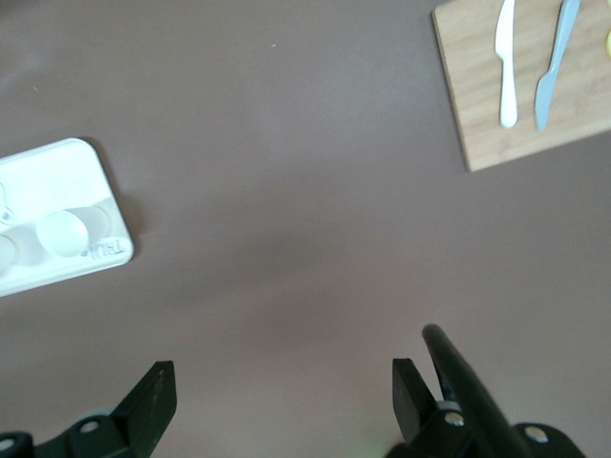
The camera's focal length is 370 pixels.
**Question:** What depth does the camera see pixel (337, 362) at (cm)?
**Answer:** About 67.2 centimeters.

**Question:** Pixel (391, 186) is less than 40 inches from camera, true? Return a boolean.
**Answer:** True

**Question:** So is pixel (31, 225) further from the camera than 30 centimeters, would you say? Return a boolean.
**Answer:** True

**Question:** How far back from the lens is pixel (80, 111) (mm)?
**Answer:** About 583 millimeters.

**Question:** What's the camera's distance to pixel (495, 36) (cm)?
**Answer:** About 51.2 centimeters.

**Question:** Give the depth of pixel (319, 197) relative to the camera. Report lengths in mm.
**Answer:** About 600 millimeters.

